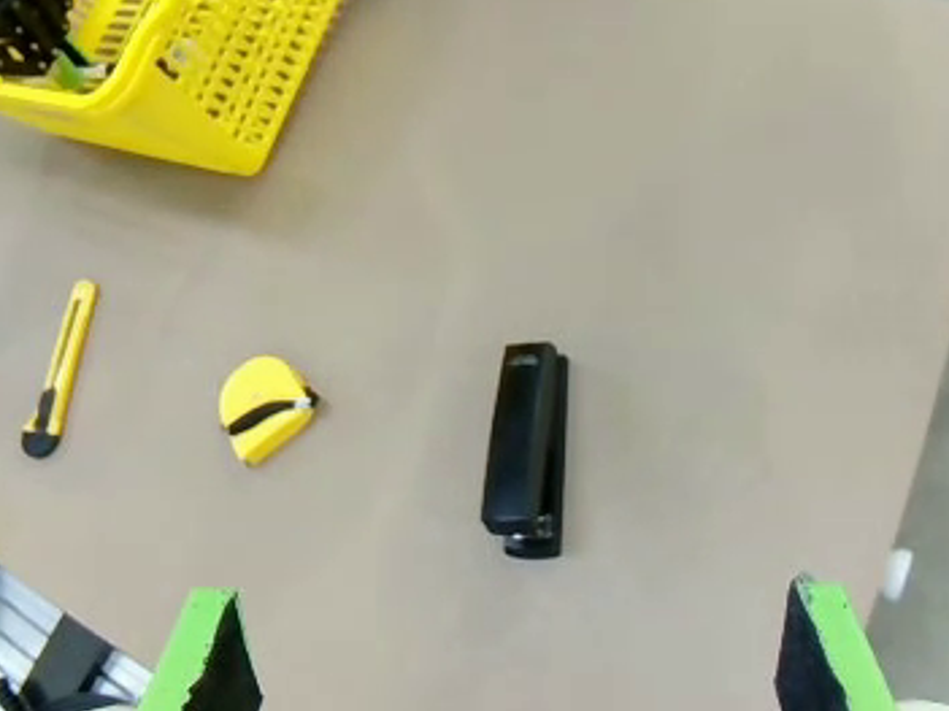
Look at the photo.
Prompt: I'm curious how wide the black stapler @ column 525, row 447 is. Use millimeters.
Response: Best guess: 40 millimeters.

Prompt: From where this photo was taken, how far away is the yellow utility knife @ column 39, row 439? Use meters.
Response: That's 0.684 meters.

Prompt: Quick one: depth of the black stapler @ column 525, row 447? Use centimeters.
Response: 52.5 centimeters, roughly.

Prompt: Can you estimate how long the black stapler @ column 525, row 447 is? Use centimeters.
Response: I'd say 12.0 centimeters.

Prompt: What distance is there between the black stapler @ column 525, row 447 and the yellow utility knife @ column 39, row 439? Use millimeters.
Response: Approximately 398 millimeters.

